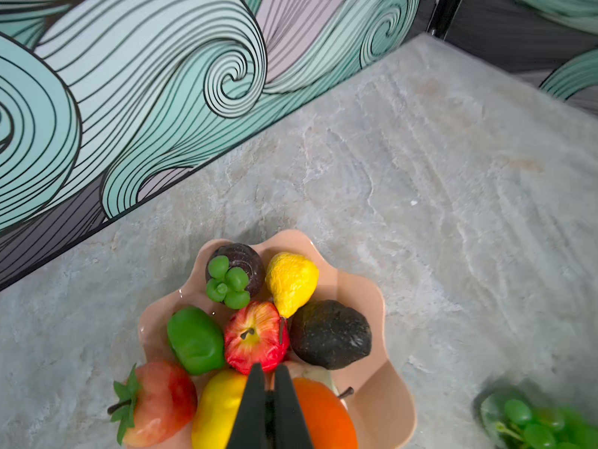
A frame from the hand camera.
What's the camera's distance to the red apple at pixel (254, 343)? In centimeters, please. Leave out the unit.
23.0

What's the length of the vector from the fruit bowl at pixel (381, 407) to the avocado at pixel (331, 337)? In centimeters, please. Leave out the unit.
7.1

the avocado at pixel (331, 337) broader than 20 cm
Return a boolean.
false

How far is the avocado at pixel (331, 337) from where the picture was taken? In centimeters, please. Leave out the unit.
21.8

